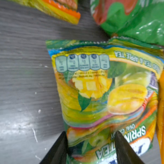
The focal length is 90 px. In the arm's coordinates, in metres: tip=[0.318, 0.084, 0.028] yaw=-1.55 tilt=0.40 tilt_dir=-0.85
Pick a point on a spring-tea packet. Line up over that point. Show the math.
Spring-tea packet: at (104, 90)
Where the gripper would land: (93, 134)
Error right in the image ≈ 0.008 m
Error up in the image ≈ 0.047 m
Image right, in the arm's axes = (cos(yaw), sin(yaw)) = (cos(-1.55), sin(-1.55)) = (0.021, -1.000)
Image up, in the arm's axes = (-sin(yaw), cos(yaw)) = (1.000, 0.021)
Move = error right × image right + error up × image up = 0.008 × (0.021, -1.000) + 0.047 × (1.000, 0.021) = (0.047, -0.007) m
Target = tip + move = (0.318, 0.084) + (0.047, -0.007) = (0.365, 0.077) m
Distance to move = √(0.047² + (-0.007)²) = 0.048 m
Lined up before the move (within 0.02 m)? 0.048 ≥ 0.02, so no
